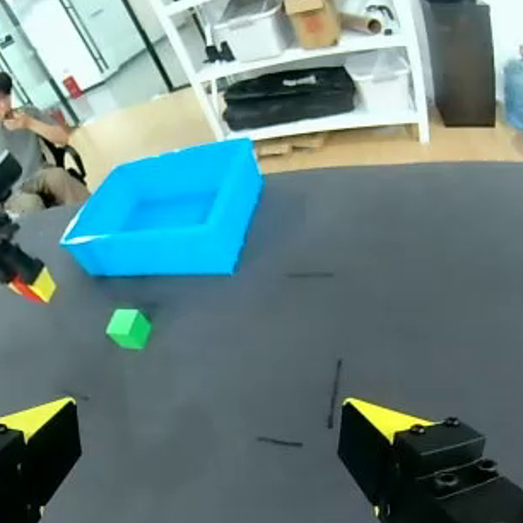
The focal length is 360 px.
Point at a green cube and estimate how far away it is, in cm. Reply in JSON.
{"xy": [129, 327], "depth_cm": 35.1}
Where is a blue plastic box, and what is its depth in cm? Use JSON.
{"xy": [170, 214], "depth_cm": 50.1}
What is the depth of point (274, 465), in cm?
24.1
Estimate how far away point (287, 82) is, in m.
1.720
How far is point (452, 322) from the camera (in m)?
0.255
